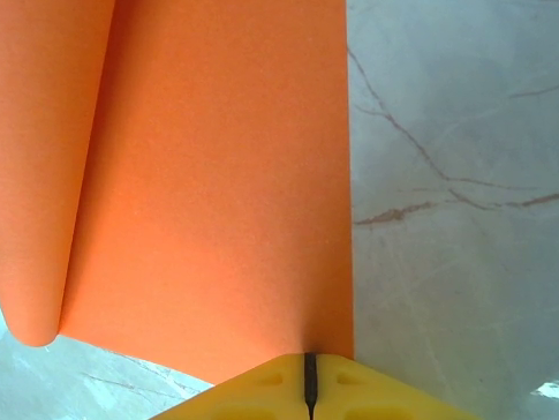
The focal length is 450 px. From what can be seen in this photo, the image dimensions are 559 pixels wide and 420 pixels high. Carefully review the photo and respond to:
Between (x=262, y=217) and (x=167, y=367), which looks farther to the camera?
(x=167, y=367)

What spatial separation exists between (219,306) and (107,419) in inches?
4.14

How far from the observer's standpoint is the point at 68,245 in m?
0.107

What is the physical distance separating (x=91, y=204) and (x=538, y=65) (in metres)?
0.088

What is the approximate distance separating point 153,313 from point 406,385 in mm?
64

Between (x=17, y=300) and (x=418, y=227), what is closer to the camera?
(x=418, y=227)

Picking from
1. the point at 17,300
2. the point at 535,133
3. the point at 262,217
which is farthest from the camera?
the point at 17,300

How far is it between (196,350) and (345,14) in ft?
0.281

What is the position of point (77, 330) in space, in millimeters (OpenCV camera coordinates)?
(-60, 36, 137)

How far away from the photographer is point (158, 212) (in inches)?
3.60

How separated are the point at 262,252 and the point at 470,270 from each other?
36 mm

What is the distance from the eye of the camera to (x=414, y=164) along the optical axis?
2.40 inches

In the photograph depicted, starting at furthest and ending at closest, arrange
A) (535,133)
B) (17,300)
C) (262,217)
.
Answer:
(17,300), (262,217), (535,133)

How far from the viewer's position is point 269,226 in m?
0.079

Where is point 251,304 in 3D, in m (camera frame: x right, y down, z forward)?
(-0.006, 0.019, 0.092)

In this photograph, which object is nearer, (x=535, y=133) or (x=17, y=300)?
(x=535, y=133)

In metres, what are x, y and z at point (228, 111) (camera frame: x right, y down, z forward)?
(-0.008, -0.015, 0.071)

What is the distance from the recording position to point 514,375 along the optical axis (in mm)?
69

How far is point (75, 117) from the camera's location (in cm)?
7.8

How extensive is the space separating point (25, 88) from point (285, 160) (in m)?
0.040

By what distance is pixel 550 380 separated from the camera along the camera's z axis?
0.066 meters

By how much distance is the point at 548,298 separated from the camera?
60 millimetres

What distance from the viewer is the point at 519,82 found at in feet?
0.163
